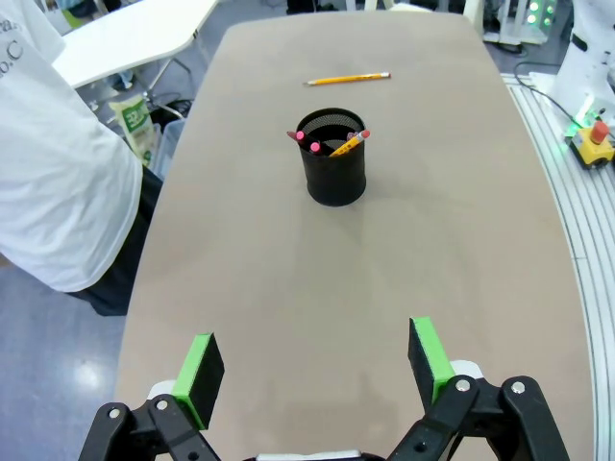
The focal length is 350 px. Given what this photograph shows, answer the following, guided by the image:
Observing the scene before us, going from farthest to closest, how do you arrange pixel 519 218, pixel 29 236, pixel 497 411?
1. pixel 29 236
2. pixel 519 218
3. pixel 497 411

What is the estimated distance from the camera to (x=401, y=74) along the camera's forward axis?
58.2 centimetres

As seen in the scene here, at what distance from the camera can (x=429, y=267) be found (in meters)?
0.406

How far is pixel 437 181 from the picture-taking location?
18.16 inches

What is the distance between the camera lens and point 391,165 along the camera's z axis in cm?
48.5

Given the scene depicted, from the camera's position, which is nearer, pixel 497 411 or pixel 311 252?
pixel 497 411

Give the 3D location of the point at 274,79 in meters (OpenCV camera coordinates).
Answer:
(-0.070, -0.304, 0.618)

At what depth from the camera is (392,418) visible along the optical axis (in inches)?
13.03

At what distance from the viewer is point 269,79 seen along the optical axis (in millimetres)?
620

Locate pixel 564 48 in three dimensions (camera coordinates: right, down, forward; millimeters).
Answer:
(2092, -1567, 2017)

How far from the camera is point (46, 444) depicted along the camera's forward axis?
1182 millimetres

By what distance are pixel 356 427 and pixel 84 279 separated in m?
0.573

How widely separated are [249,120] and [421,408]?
1.658ft

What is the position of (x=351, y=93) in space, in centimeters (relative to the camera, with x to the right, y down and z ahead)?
(7.0, -25.1, 56.9)

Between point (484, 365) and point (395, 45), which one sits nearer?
point (484, 365)

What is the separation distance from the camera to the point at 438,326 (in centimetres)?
37.1

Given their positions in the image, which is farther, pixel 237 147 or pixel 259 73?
pixel 259 73

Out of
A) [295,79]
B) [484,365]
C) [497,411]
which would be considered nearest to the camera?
[497,411]

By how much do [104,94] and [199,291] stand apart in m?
2.990

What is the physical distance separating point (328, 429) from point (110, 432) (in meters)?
0.307

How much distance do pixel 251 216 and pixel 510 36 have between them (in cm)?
264.5

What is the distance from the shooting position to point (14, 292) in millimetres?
1641

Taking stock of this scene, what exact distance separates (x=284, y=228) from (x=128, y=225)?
14.62 inches
